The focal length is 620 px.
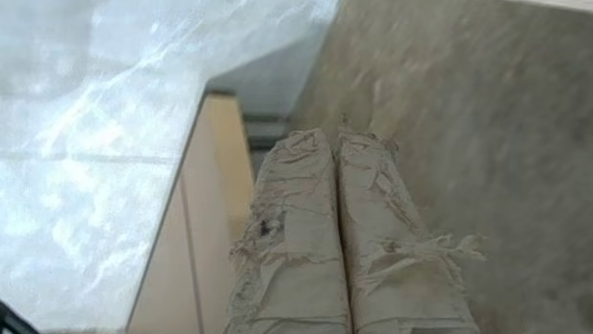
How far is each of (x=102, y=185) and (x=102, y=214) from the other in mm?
65

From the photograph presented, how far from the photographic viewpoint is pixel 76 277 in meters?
1.03

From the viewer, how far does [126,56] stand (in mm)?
738

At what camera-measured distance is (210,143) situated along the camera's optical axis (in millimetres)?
796

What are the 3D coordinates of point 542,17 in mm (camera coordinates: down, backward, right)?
(-105, -444, 173)

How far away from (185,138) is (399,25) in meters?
0.36

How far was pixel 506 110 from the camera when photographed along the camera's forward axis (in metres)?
0.47

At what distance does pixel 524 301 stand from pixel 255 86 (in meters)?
0.49

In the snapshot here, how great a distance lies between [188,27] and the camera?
2.384ft

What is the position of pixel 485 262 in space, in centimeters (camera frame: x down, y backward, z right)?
(7.5, -48.6, 14.7)

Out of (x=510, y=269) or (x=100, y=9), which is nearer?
(x=510, y=269)

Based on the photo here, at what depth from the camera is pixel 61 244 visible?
963mm

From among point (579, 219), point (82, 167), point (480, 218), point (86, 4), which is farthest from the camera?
point (82, 167)

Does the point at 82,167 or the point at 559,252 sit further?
the point at 82,167

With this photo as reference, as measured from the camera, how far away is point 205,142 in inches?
32.00

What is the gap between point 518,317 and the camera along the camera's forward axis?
446mm

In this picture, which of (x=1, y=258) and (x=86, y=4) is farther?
(x=1, y=258)

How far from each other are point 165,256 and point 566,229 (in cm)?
68.9

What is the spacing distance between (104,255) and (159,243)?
9.7cm

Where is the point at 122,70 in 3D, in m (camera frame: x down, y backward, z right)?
(-0.118, -0.754, -0.214)

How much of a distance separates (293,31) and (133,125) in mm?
249

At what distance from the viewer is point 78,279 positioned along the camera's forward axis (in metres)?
1.04

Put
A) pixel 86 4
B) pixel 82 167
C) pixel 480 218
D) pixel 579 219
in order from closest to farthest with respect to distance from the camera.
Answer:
1. pixel 579 219
2. pixel 480 218
3. pixel 86 4
4. pixel 82 167
